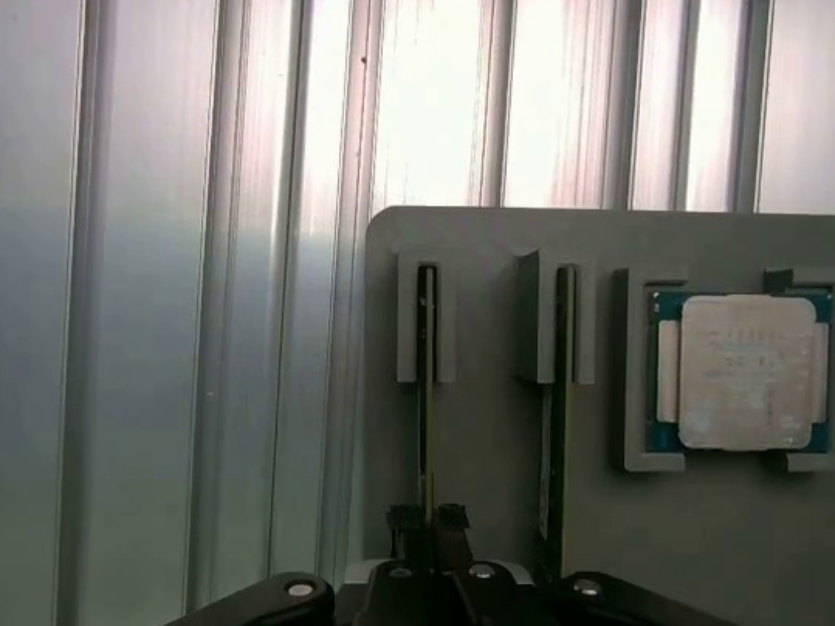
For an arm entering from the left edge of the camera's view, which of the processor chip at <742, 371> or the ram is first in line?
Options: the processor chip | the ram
the ram
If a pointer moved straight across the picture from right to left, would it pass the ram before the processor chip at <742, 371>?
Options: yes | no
no
